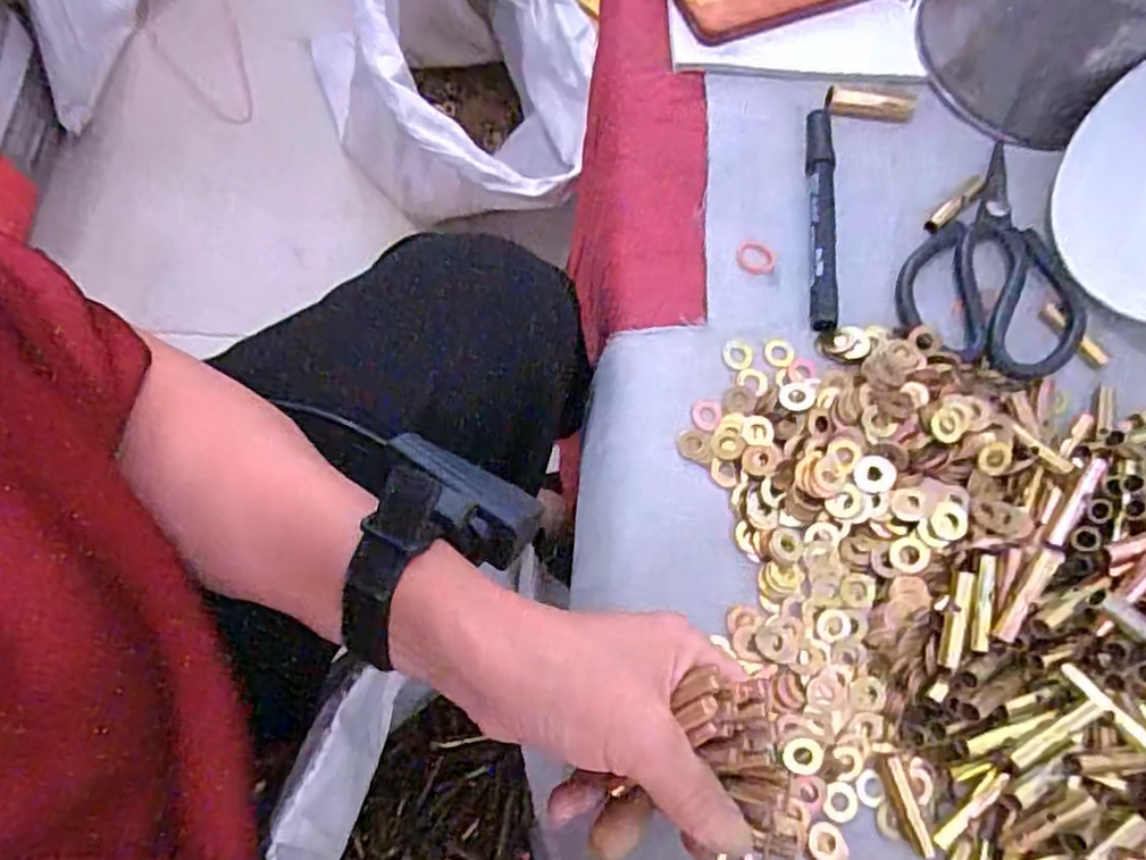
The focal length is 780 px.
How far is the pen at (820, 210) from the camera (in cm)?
42.6
